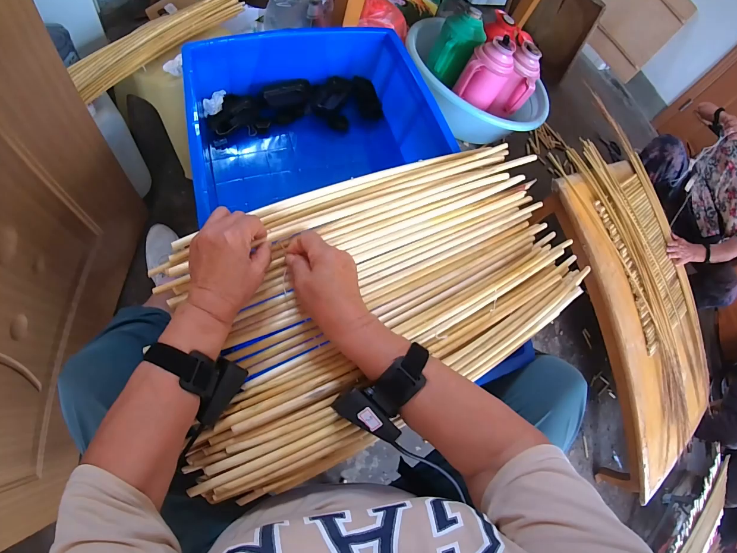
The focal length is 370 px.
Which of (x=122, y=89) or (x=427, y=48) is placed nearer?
(x=122, y=89)

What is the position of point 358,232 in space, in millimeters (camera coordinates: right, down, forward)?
(-12, -53, 437)

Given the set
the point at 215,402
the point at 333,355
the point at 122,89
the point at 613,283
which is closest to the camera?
the point at 215,402

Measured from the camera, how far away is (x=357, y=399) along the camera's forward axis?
0.332 m

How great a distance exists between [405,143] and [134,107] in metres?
0.751

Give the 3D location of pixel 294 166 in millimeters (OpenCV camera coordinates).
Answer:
(-129, -198, 624)

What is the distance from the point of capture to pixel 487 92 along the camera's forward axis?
36.10 inches

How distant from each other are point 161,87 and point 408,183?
52.2 centimetres

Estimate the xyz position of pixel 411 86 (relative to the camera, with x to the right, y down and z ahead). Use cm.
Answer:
(8.7, -33.7, 59.0)

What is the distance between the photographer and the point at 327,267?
348mm

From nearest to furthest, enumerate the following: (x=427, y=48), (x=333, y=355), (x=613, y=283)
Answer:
(x=333, y=355) < (x=613, y=283) < (x=427, y=48)

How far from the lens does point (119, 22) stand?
0.833 metres

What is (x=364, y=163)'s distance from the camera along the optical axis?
0.688m

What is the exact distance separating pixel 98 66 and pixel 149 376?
1.895 feet

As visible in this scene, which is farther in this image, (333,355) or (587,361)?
(587,361)

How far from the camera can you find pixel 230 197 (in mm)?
580

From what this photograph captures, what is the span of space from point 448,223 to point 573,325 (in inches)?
30.22

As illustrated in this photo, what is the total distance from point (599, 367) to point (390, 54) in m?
1.095

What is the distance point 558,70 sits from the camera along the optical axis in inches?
51.90

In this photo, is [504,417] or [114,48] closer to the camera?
[504,417]

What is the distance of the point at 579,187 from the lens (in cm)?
81.9

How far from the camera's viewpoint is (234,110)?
0.621 metres

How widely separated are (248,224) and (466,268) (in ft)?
0.925
